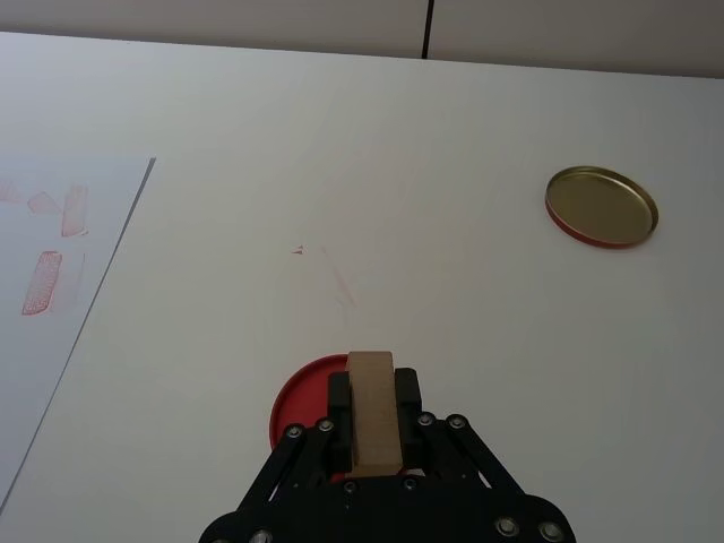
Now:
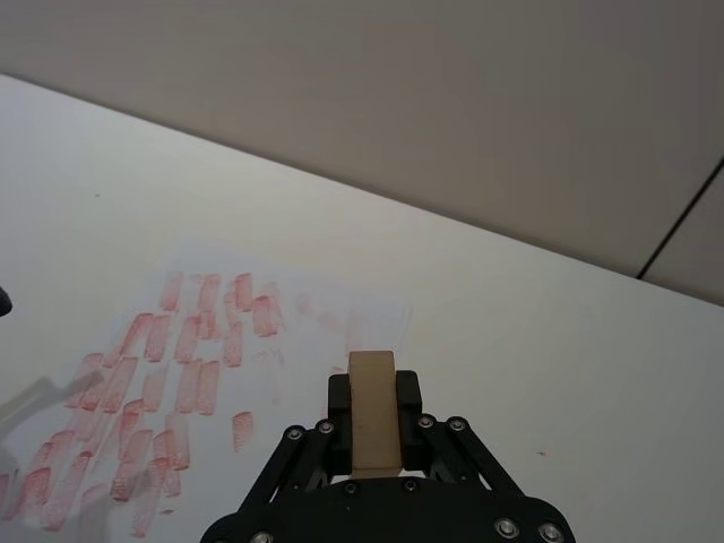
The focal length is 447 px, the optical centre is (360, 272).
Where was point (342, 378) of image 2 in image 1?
on the gripper
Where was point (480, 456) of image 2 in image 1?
on the gripper
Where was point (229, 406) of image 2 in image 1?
out of view
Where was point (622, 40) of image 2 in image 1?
out of view
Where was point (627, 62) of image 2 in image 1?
out of view
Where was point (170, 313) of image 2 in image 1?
out of view
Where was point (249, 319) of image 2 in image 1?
out of view
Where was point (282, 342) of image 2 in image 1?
out of view
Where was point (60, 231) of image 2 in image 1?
out of view
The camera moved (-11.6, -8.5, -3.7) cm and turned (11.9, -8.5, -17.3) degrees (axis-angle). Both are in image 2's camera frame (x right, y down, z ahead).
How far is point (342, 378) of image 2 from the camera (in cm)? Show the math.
In image 1: it moves with the camera, so can't triangulate
Depth by eye ≈ 16.6 cm
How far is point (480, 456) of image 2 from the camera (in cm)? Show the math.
In image 1: it moves with the camera, so can't triangulate
Depth by eye ≈ 13.3 cm
